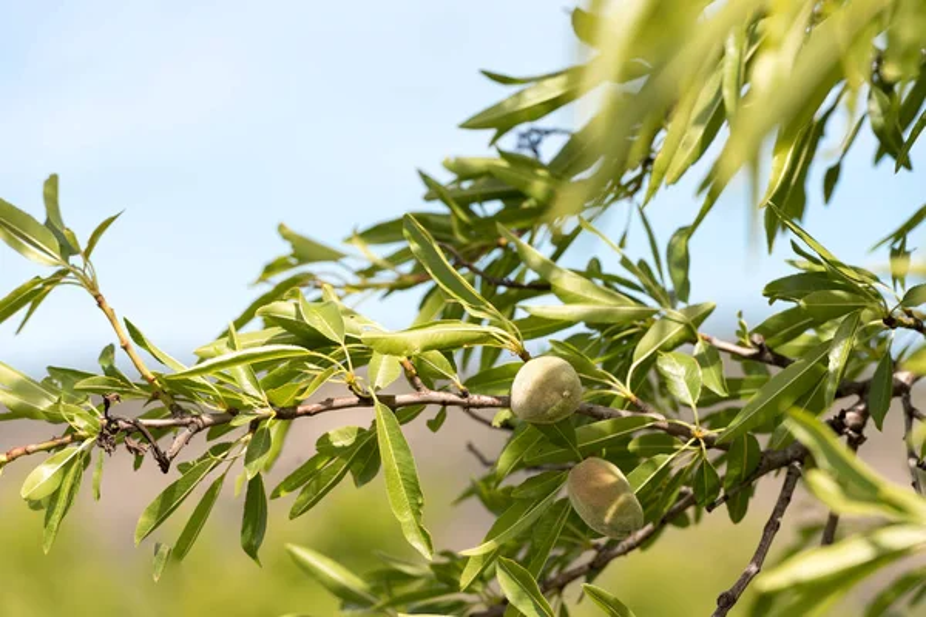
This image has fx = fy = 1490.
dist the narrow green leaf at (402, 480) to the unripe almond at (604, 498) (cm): 8.1
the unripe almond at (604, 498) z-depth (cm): 57.9
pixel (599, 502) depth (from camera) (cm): 58.0
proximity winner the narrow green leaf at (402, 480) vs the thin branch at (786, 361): narrow green leaf
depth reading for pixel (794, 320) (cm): 69.1
